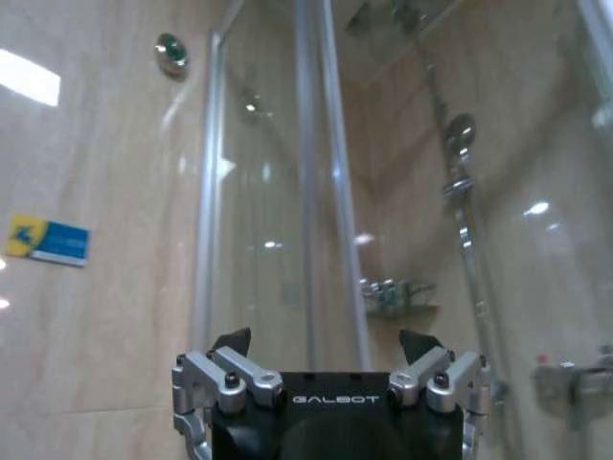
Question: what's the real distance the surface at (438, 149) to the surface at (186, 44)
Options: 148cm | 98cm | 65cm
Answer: 98cm

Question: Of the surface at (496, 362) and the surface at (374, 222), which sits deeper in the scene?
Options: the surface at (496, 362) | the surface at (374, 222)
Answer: the surface at (374, 222)

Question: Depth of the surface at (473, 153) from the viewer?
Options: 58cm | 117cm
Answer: 117cm

